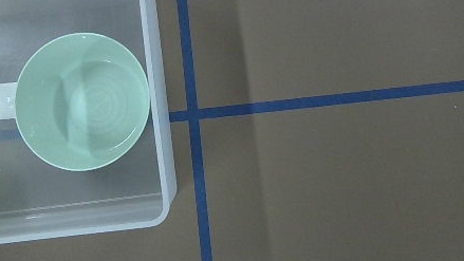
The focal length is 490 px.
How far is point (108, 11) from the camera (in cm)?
48.0
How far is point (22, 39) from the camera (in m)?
0.48
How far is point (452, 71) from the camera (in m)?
0.46
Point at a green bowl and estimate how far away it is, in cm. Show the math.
Pixel: (81, 94)
Endpoints: (82, 33), (82, 170)
Span in pixels = 170 - 33 = 137 px
True span: about 12.3 cm
Distance from the camera = focal length * true span / span in pixels = 490 * 12.3 / 137 = 44.0 cm
